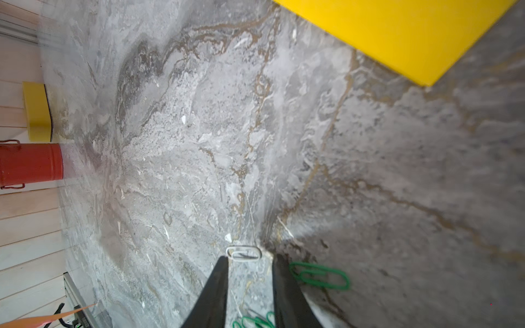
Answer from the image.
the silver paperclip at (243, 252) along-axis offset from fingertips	1.6 cm.
